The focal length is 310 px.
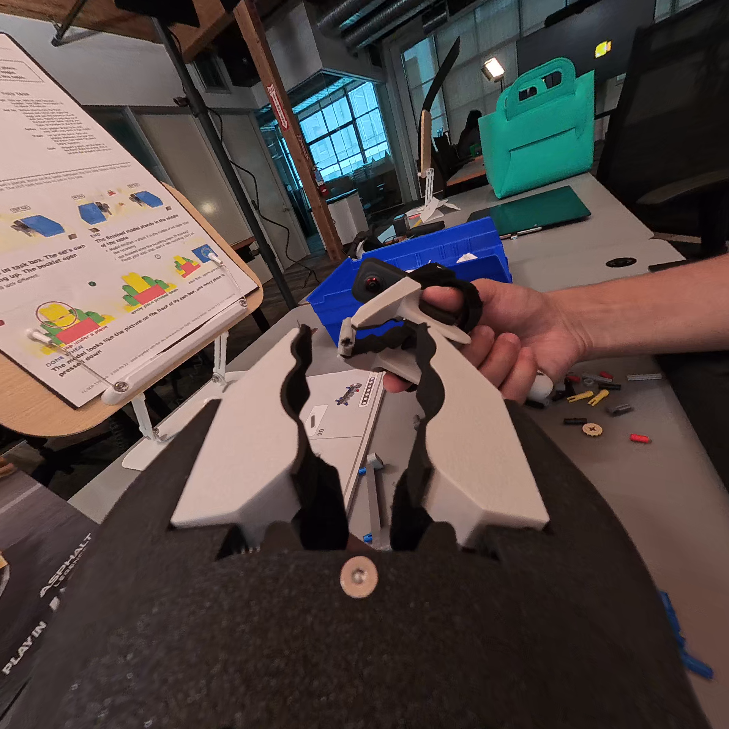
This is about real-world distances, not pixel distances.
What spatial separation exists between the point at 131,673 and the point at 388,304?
157 millimetres

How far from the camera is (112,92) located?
3.29 meters

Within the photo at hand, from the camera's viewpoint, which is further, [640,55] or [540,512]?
[640,55]

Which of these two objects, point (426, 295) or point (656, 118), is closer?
point (426, 295)

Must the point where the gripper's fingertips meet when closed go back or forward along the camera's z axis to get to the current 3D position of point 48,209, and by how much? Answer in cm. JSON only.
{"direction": "forward", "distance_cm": 19.1}

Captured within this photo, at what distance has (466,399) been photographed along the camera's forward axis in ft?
0.31

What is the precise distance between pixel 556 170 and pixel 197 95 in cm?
106.0

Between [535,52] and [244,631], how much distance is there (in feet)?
21.90

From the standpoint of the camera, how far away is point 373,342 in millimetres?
202

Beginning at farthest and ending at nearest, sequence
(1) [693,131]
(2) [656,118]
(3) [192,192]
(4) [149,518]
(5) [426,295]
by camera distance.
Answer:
(3) [192,192] > (2) [656,118] > (1) [693,131] > (5) [426,295] > (4) [149,518]

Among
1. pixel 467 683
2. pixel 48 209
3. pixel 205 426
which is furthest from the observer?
pixel 48 209

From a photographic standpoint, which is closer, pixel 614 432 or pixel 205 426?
pixel 205 426

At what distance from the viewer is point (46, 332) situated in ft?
1.00

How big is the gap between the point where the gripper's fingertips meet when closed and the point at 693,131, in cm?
124.4

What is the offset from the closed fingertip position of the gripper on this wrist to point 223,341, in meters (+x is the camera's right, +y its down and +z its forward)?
(-0.223, -0.022, 0.331)

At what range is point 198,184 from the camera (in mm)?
4184

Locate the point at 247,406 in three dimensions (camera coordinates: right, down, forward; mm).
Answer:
(-34, 12, 90)

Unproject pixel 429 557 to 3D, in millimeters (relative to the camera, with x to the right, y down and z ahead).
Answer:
(11, 33, 52)

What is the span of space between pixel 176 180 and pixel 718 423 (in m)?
5.17

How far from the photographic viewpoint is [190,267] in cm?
43.2

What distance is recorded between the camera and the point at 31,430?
0.28m

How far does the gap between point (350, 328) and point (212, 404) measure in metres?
0.09

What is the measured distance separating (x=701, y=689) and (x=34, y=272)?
57.1 centimetres

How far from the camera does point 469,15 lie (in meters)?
4.99

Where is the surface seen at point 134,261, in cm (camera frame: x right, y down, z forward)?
(-29.0, -13.1, 38.6)

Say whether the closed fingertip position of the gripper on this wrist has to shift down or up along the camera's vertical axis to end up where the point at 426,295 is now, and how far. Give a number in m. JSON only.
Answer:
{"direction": "up", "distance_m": 0.030}

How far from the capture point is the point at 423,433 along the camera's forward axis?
81 millimetres
